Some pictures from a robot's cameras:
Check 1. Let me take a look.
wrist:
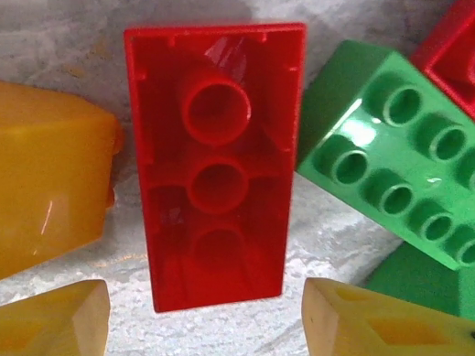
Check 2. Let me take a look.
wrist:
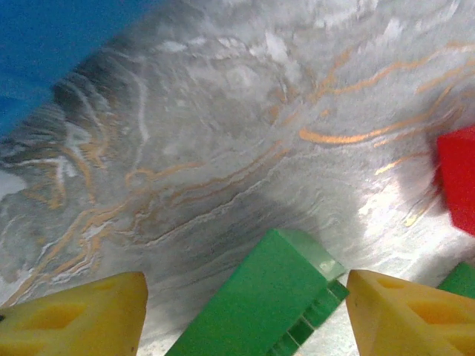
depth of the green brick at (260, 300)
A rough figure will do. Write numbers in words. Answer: eight centimetres
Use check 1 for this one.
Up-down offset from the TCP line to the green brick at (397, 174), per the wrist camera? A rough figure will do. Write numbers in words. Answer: up three centimetres
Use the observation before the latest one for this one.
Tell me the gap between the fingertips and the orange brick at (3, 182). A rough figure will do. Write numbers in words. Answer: six centimetres
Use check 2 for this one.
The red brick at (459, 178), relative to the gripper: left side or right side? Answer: right
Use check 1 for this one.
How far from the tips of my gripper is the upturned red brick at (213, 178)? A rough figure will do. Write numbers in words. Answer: four centimetres
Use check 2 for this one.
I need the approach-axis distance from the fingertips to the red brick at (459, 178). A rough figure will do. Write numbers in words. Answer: one centimetre
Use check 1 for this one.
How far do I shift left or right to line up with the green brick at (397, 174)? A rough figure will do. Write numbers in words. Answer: right four centimetres
